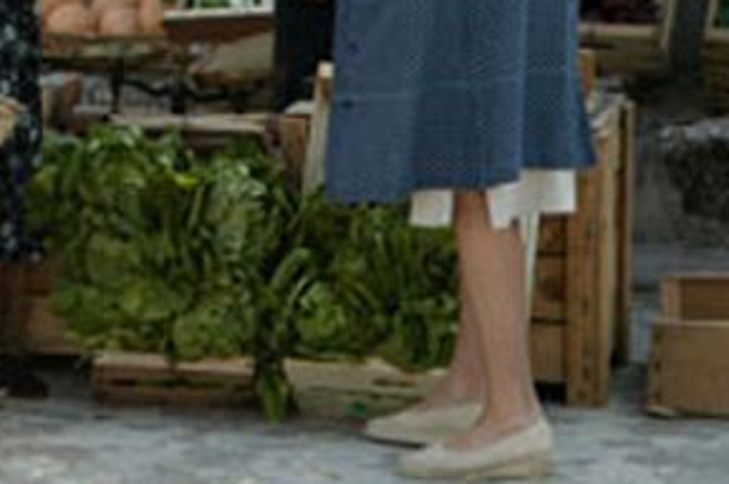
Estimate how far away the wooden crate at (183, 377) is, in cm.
660.2
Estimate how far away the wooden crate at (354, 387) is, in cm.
644.9
